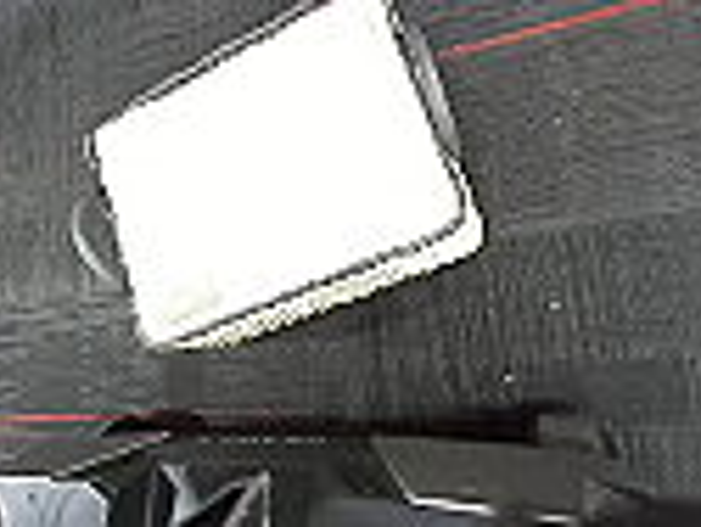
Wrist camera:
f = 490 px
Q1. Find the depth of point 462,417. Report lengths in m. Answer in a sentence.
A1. From the look of it, point 462,417 is 0.585 m from the camera.

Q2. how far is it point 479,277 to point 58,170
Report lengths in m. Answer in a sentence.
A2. Measured point to point, point 479,277 and point 58,170 are 0.728 m apart.

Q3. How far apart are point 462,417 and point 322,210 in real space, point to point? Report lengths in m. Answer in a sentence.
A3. The distance from point 462,417 to point 322,210 is 0.305 m.

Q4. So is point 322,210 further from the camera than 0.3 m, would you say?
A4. yep

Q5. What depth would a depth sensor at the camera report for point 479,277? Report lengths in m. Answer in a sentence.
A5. Point 479,277 is at a depth of 0.595 m.

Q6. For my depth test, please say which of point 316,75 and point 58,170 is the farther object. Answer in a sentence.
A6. Of the pair point 316,75 and point 58,170, the one farther out is point 58,170.

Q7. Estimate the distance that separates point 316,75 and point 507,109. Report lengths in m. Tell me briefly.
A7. Straight-line distance, point 316,75 to point 507,109: 0.249 m.

